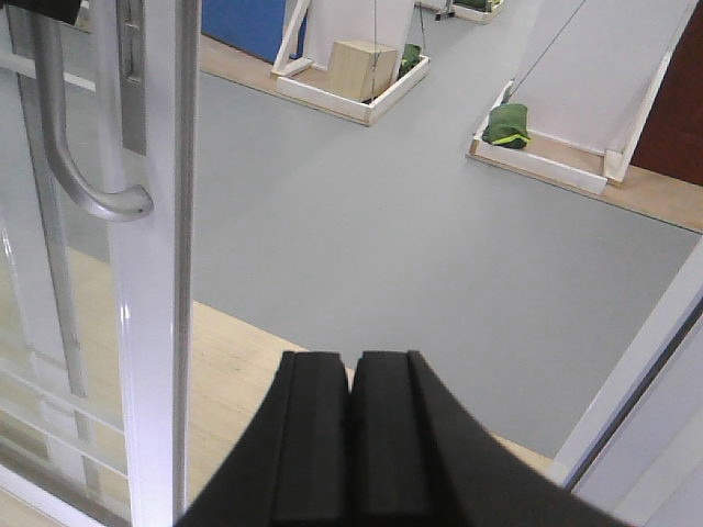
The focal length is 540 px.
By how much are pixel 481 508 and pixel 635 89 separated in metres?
3.04

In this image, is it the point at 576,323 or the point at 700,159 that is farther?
the point at 700,159

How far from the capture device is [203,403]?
119.4 centimetres

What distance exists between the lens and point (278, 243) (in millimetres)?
1766

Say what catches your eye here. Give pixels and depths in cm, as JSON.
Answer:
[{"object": "green bag", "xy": [506, 124], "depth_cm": 254.6}, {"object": "cardboard box", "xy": [363, 67], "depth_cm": 268.1}, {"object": "door stile", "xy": [149, 328], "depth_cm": 62.4}]

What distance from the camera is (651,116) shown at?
2682mm

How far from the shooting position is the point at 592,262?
1.99 m

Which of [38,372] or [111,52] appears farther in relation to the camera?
[38,372]

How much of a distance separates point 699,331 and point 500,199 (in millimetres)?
1982

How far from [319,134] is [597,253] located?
126.9 centimetres

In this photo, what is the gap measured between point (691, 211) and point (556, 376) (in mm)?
1462

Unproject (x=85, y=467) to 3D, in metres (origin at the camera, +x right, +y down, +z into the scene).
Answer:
(-0.402, 0.344, 0.843)

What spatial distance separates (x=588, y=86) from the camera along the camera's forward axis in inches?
107.38

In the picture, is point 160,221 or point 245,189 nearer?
point 160,221

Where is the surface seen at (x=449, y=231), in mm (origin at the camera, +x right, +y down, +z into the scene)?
(373, -46, 2002)

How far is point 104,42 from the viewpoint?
42.0 cm

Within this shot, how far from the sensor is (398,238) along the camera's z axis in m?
1.90

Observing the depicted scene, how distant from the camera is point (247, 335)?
4.525 feet
